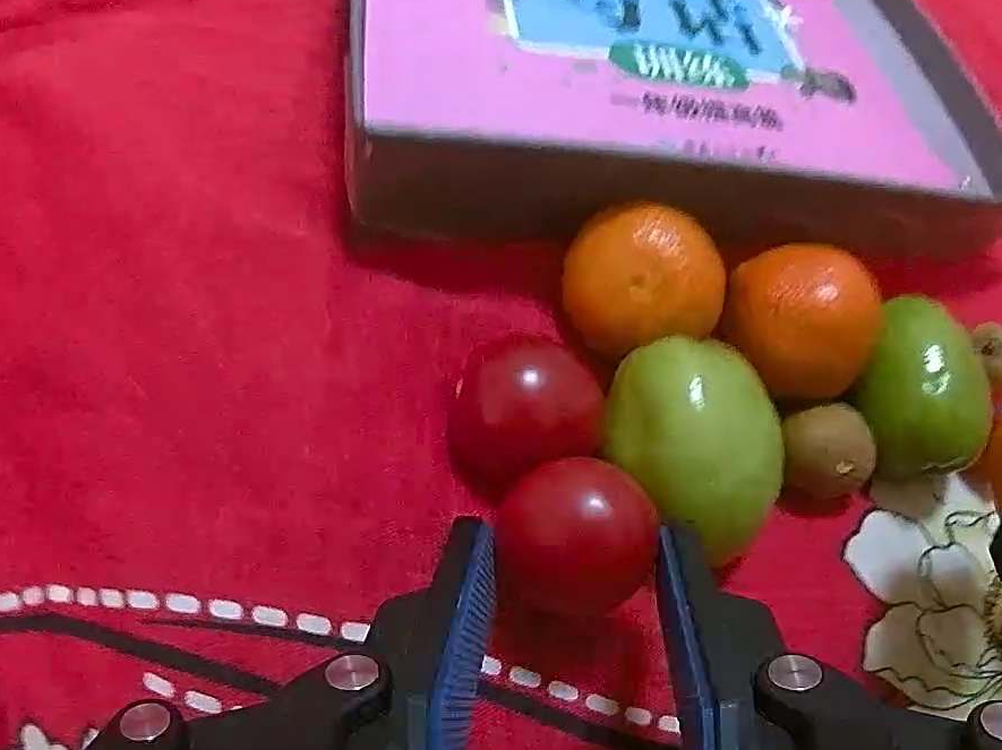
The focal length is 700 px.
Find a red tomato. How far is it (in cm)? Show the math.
Location: (573, 533)
Edge pixels: (576, 458), (576, 614)
Size in pixels = 614 − 458 = 156 px
Actual size ≈ 2.8 cm
Depth = focal length × actual size / size in pixels = 700 × 2.8 / 156 = 12.6 cm
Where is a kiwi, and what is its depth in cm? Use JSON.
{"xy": [831, 451], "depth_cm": 16.2}
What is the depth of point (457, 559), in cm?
10.9
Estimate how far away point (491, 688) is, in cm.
12.9
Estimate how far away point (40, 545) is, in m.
0.111
